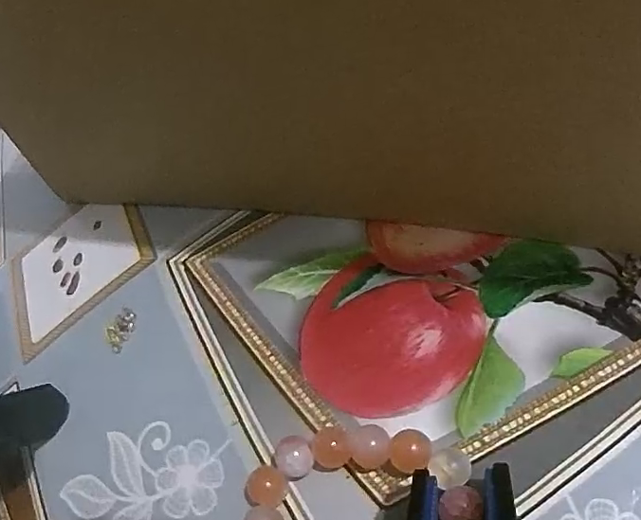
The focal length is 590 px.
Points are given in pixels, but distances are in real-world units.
The distance of the spot at <525, 514> from the spot at <245, 175> is about 12.7 cm.
The z-distance from the camera to the spot at <245, 175> is 18.1 cm.
In camera coordinates, the spot at <95, 333> has a depth of 19.5 cm.
